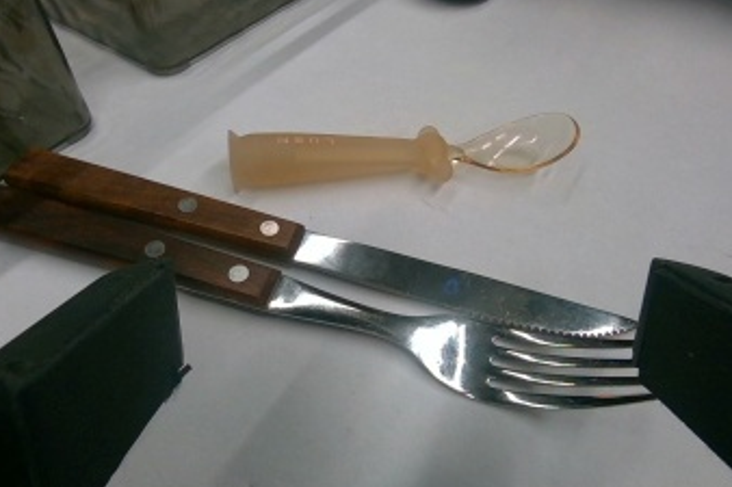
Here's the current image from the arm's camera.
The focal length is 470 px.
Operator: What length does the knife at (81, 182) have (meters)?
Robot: 0.193 meters
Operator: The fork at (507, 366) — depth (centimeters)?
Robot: 13.1 centimeters
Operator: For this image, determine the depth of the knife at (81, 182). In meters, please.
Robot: 0.148 meters
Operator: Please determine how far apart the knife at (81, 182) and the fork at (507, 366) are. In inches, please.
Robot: 5.6 inches
